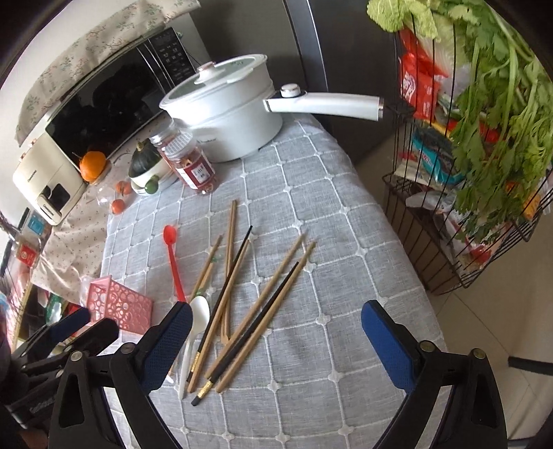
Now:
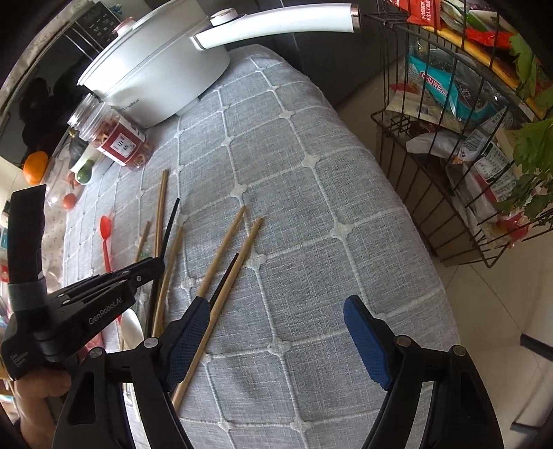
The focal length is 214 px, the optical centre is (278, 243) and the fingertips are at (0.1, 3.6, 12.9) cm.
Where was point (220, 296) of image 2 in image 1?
[284, 288]
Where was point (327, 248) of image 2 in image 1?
[353, 261]
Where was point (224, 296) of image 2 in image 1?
[287, 288]
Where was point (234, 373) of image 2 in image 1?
[289, 340]
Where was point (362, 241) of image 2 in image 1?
[374, 258]
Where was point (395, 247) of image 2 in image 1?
[392, 262]
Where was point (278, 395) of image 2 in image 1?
[320, 354]
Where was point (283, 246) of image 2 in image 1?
[327, 259]
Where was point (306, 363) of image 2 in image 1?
[340, 330]
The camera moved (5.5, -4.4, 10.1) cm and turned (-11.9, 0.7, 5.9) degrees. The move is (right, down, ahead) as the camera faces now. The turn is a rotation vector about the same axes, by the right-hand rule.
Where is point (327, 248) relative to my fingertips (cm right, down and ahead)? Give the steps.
Match in image 1: (353, 261)
Lens distortion: small
Corrected for the turn = (353, 261) rotated by (11.9, -0.7, -5.9) degrees = (350, 209)
Shift in y = 209 - 248 = -39 px
Pixels from centre = 209 - 243 = -34 px
Depth = (focal length * move down - pixels from centre * move ahead) / shift = (214 * (-4.4) - (-34) * 10.1) / (-39) = (-941.6 - (-343.4)) / (-39) = -598.2 / (-39) = 15.3 cm
Right of the camera = (x - centre x) * depth / focal length = (327 - 278) * 15.3 / 214 = 3.5 cm
Down from the camera = (y - centre y) * depth / focal length = (248 - 243) * 15.3 / 214 = 0.4 cm
From the fingertips = (right, down, depth) - fingertips = (3.5, 0.4, 15.3) - (0.1, 3.6, 12.9) = (3.4, -3.2, 2.4) cm
If I closed now, would that point be between the fingertips? no
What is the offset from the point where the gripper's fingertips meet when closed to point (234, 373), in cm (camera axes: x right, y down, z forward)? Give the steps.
Match in image 1: (289, 340)
Lens distortion: too large to triangulate
Depth ~ 14.7 cm
Right of the camera ~ -3.5 cm
Down from the camera ~ 10.5 cm
From the fingertips = (right, down, depth) - fingertips = (-3.5, 10.5, 14.7) - (0.1, 3.6, 12.9) = (-3.6, 6.9, 1.8) cm
If I closed now, would that point be between the fingertips? no
